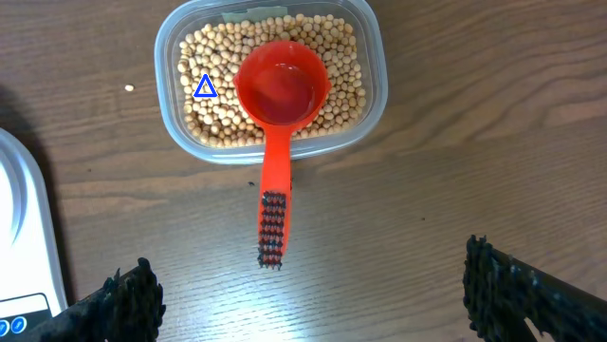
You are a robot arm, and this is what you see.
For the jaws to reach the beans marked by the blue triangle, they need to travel 73 mm left, 32 mm up and 164 mm forward.
